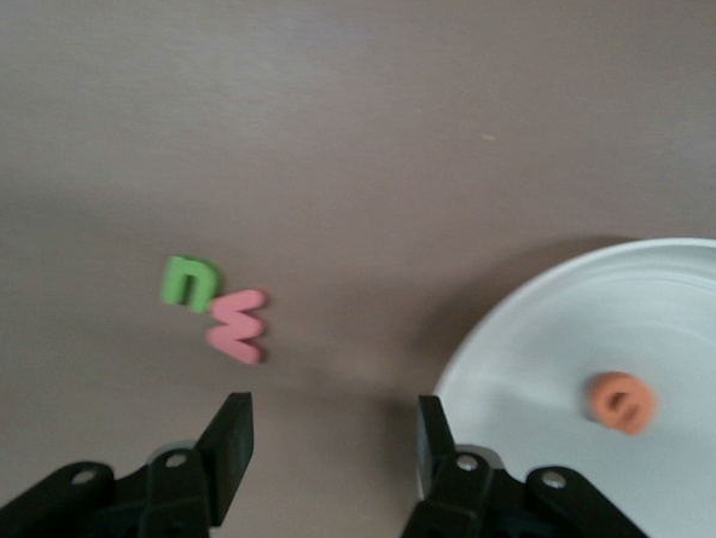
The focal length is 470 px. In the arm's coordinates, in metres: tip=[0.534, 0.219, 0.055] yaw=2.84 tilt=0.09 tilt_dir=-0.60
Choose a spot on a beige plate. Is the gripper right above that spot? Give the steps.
Beige plate: at (703, 310)
Going straight down, the gripper lands at: (355, 362)
Error right in the picture ≈ 0.153 m
Error up in the picture ≈ 0.028 m
Picture right, in the arm's axes = (cos(yaw), sin(yaw)) = (cos(2.84), sin(2.84)) = (-0.955, 0.297)
Picture up, in the arm's axes = (-sin(yaw), cos(yaw)) = (-0.297, -0.955)
Move = error right · picture right + error up · picture up = 0.153 · (-0.955, 0.297) + 0.028 · (-0.297, -0.955) = (-0.154, 0.019) m
Target = tip + move = (0.534, 0.219) + (-0.154, 0.019) = (0.380, 0.238) m
Length of the move = √((-0.154)² + 0.019²) = 0.155 m
Lined up (within 0.02 m)? 0.155 ≥ 0.02, so no
